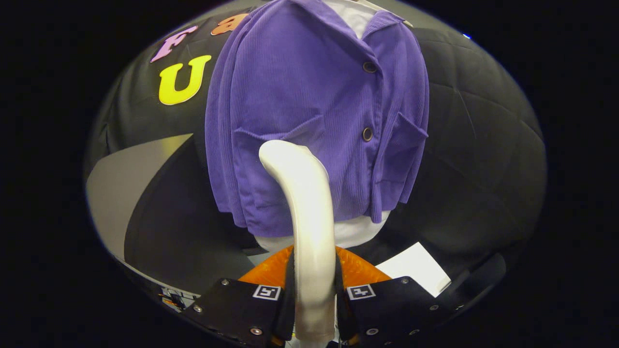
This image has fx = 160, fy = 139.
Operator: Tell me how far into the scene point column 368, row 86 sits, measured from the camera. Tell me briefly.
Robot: 7.2 inches or so.
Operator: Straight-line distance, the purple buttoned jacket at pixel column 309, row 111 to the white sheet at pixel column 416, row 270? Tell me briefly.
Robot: Just about 28.4 inches.
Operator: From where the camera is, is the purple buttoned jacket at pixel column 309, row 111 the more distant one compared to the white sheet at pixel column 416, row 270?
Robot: no
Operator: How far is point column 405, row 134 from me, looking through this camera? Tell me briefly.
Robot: About 8.5 inches.
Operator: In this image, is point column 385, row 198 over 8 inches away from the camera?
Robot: yes
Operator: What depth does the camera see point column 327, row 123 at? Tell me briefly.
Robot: The camera is 8.4 inches from point column 327, row 123.
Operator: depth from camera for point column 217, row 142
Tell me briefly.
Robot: About 8.2 inches.
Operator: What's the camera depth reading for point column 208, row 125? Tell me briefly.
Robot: Maybe 7.4 inches.
